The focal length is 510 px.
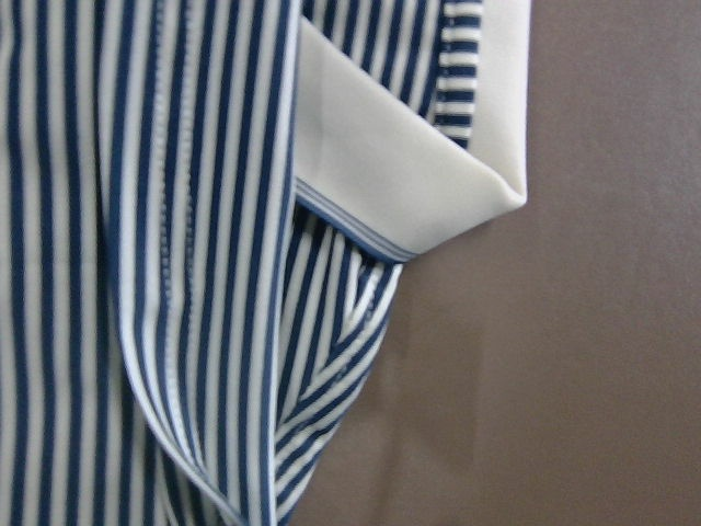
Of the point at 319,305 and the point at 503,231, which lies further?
the point at 503,231

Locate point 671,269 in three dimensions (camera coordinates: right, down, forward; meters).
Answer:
(0.115, 0.003, 0.182)

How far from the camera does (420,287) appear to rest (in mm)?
159

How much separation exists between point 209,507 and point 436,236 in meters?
0.10

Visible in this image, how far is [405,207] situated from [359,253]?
0.02 m

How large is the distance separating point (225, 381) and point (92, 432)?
0.120 ft

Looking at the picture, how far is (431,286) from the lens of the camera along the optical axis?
160 millimetres

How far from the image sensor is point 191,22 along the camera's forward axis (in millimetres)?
122

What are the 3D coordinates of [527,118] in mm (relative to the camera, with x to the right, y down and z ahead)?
(56, -45, 161)

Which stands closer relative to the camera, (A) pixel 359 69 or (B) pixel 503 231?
(A) pixel 359 69

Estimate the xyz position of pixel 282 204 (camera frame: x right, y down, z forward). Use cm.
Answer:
(-1.8, -1.5, 13.0)

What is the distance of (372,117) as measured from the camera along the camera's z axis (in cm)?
13.9

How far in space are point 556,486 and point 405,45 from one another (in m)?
0.16

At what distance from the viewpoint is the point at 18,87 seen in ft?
0.39

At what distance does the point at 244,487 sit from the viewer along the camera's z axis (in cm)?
14.0

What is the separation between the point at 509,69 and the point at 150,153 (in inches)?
4.00

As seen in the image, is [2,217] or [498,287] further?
[498,287]

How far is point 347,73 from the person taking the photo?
0.14 metres

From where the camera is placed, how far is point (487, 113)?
0.476ft

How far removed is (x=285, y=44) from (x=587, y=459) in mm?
171

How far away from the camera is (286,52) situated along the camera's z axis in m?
0.12
